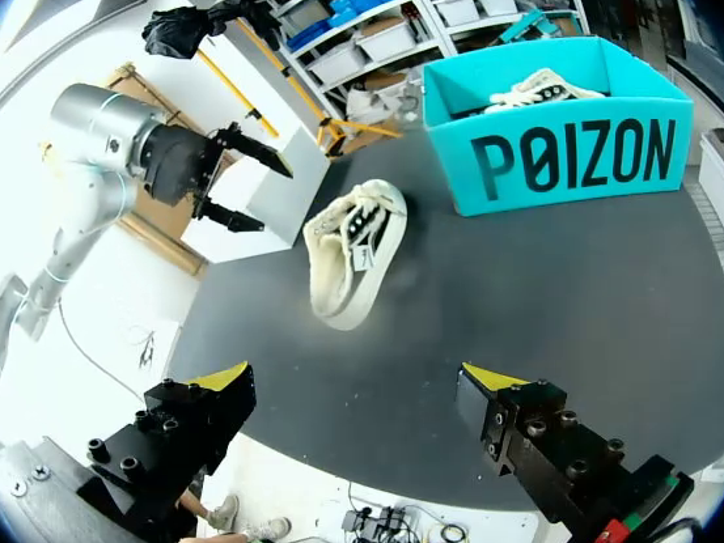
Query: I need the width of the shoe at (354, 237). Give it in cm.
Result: 13.0
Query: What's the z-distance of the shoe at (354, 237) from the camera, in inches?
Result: 14.9
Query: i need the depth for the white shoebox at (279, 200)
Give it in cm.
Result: 56.1
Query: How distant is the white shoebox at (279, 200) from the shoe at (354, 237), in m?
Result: 0.266
